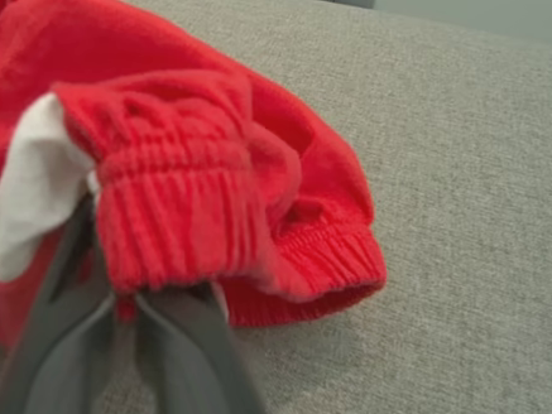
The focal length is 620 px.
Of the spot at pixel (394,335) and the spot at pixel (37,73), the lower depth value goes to the spot at pixel (37,73).
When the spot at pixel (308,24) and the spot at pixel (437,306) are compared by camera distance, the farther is the spot at pixel (308,24).
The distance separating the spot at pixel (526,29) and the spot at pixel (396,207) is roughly 510 mm.
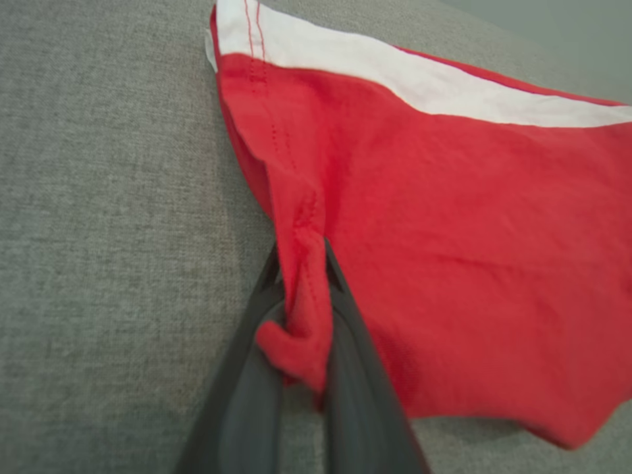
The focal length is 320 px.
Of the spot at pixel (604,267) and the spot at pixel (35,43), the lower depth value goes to the spot at pixel (35,43).
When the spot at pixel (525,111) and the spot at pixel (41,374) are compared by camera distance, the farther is the spot at pixel (525,111).
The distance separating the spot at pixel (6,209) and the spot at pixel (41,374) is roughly 46 mm.
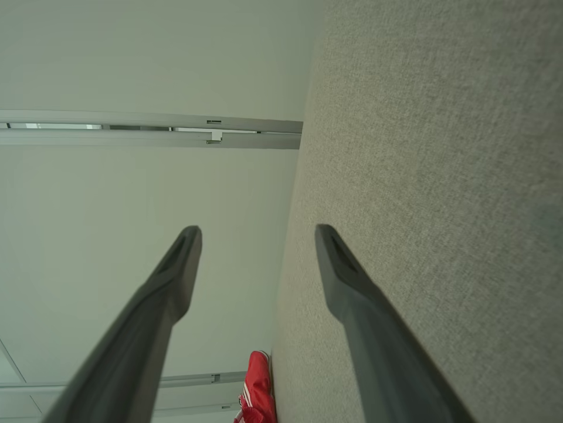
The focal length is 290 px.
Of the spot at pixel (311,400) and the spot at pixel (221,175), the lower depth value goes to the spot at pixel (311,400).
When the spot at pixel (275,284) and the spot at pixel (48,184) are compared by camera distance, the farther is the spot at pixel (275,284).
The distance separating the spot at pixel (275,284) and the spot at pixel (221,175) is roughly 393 mm.
